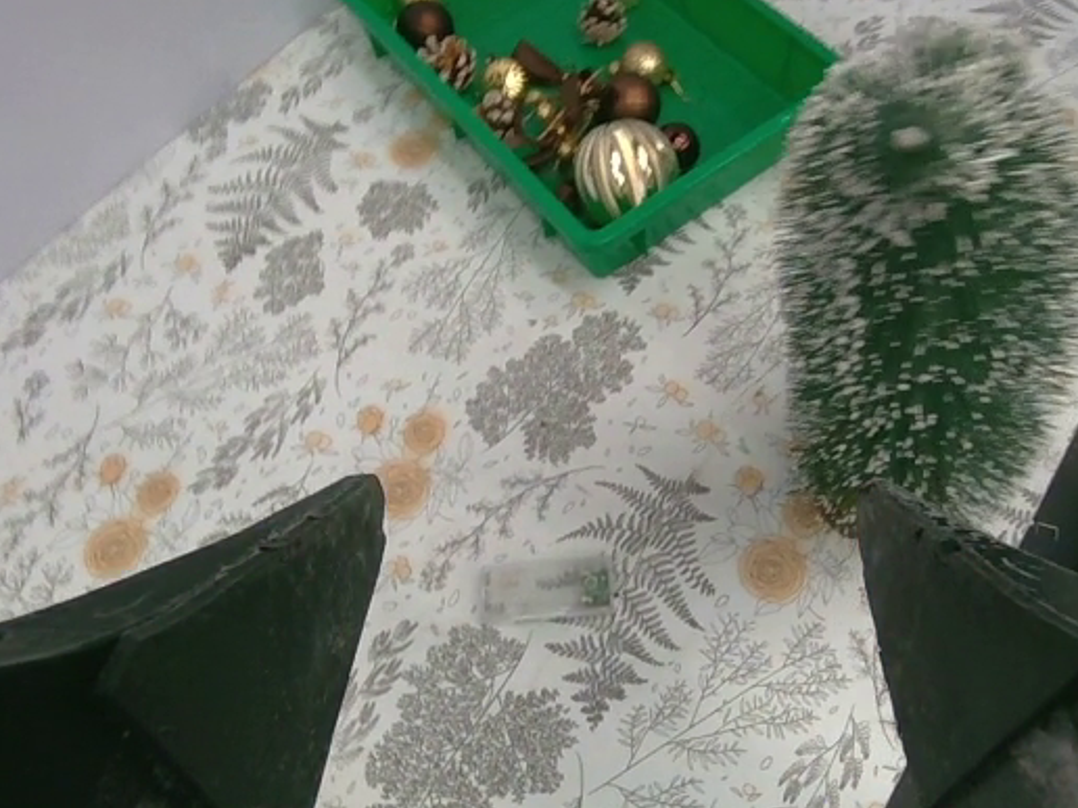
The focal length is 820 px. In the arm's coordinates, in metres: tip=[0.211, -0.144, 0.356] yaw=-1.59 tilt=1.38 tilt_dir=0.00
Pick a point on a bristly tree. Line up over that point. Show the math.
Bristly tree: pixel (884, 328)
Going straight down, the gripper lands at: (667, 731)
Offset right in the image ≈ 0.075 m
Offset up in the image ≈ 0.083 m
Image right, in the arm's axes = (cos(yaw), sin(yaw)) = (cos(-1.59), sin(-1.59)) = (-0.019, -1.000)
Image up, in the arm's axes = (-sin(yaw), cos(yaw)) = (1.000, -0.019)
Move = offset right × image right + offset up × image up = 0.075 × (-0.019, -1.000) + 0.083 × (1.000, -0.019) = (0.082, -0.077) m
Target = tip + move = (0.211, -0.144) + (0.082, -0.077) = (0.293, -0.221) m
Distance to move = √(0.082² + (-0.077)²) = 0.112 m
Lined up before the move (within 0.02 m)? 0.112 ≥ 0.02, so no
